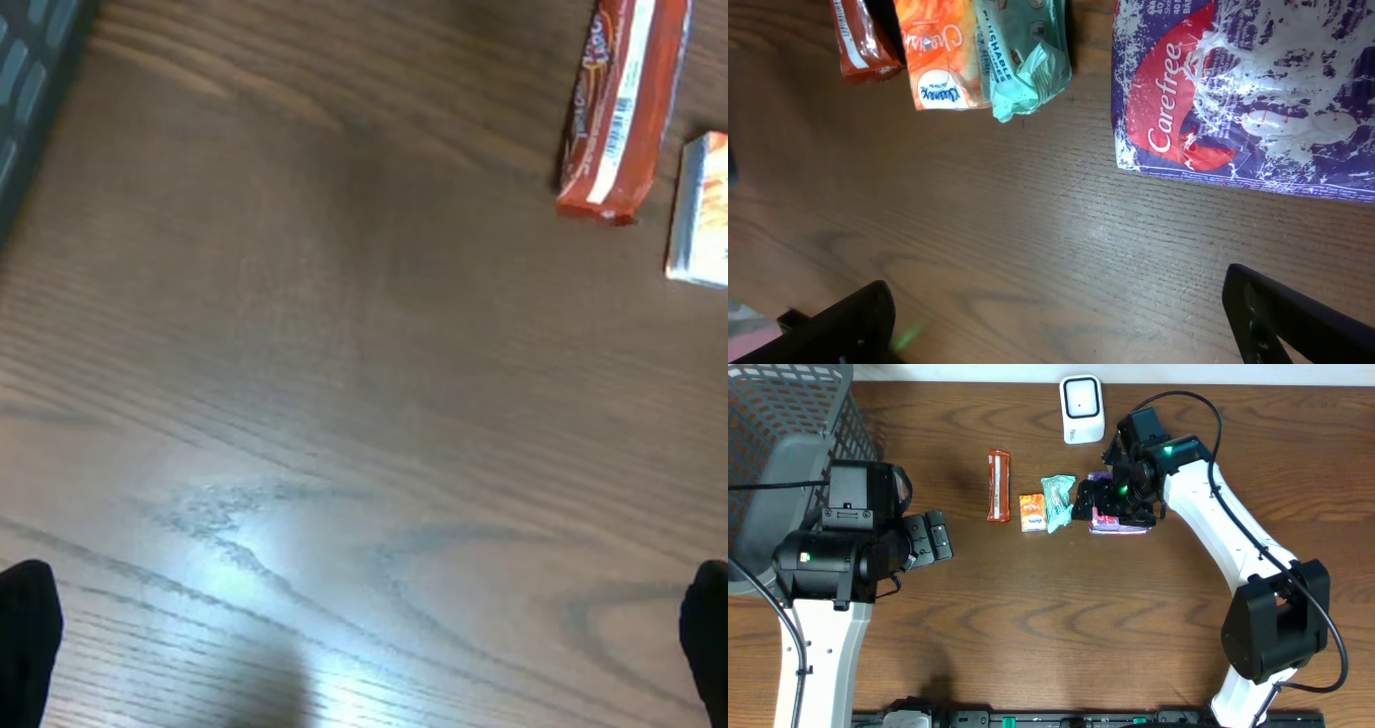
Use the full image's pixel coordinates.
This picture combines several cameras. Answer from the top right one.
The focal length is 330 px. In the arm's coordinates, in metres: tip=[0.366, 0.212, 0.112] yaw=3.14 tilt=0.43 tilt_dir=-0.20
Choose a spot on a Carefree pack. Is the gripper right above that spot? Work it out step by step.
Carefree pack: at (1255, 91)
Going straight down, the gripper lands at: (1131, 177)
Gap right in the picture ≈ 0.048 m
Gap up in the picture ≈ 0.056 m
Picture right, in the arm's axes = (cos(yaw), sin(yaw)) = (cos(3.14), sin(3.14)) = (-1.000, 0.002)
Picture up, in the arm's axes = (-sin(yaw), cos(yaw)) = (-0.002, -1.000)
Move = gap right × picture right + gap up × picture up = 0.048 × (-1.000, 0.002) + 0.056 × (-0.002, -1.000) = (-0.048, -0.056) m
Target = tip + move = (0.366, 0.212) + (-0.048, -0.056) = (0.318, 0.156) m
Length of the move = √((-0.048)² + (-0.056)²) = 0.074 m
Lined up (within 0.02 m)? 0.074 ≥ 0.02, so no
